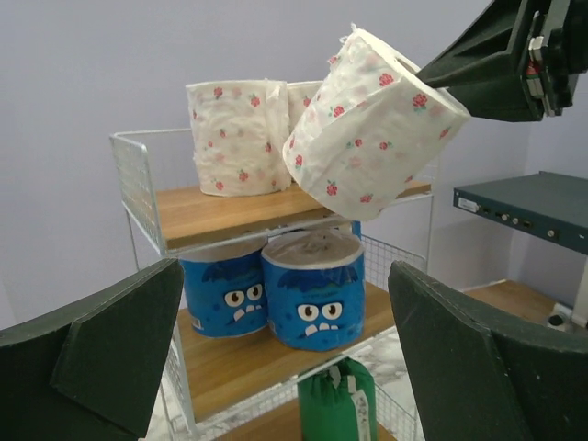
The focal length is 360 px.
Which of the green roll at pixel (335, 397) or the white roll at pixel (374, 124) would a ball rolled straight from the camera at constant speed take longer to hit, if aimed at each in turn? the green roll
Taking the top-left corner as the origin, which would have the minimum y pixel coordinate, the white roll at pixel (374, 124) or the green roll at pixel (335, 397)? the white roll
